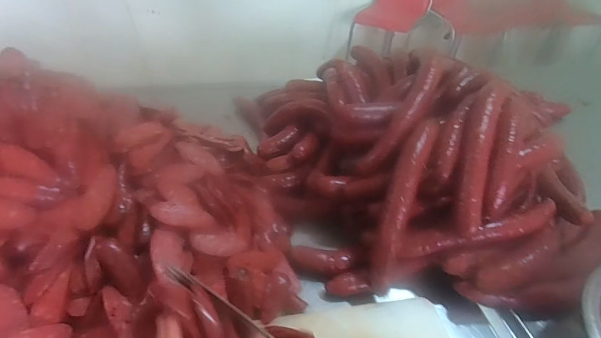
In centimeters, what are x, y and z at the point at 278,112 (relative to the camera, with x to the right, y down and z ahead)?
(-4.7, -12.4, 72.4)

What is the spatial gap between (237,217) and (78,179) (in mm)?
226

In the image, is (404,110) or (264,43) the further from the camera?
(264,43)

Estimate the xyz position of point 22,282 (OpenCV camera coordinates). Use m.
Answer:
(-0.333, 0.136, 0.396)

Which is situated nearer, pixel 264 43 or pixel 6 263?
pixel 6 263

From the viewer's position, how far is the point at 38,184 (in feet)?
1.382

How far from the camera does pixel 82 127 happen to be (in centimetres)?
46.3

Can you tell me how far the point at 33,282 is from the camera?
0.384 metres

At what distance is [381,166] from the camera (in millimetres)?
510

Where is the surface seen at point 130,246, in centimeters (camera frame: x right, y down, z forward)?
(-23.2, 10.5, 45.2)

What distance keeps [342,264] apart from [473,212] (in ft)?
0.663

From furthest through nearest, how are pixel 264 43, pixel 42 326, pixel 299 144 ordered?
pixel 264 43 → pixel 299 144 → pixel 42 326

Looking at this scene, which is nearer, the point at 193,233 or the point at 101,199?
the point at 101,199

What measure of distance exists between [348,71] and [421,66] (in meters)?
0.139

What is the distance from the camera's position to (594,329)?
0.373m

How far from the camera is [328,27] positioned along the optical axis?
2.365 m

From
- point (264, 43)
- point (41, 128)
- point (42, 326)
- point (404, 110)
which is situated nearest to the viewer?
point (42, 326)

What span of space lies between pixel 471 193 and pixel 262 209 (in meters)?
0.327

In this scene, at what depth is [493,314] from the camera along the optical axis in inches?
18.98

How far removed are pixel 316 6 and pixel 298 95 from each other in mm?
1852

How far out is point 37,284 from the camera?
0.384 meters

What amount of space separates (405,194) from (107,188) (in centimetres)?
40.3

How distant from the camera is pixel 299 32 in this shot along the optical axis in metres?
2.443
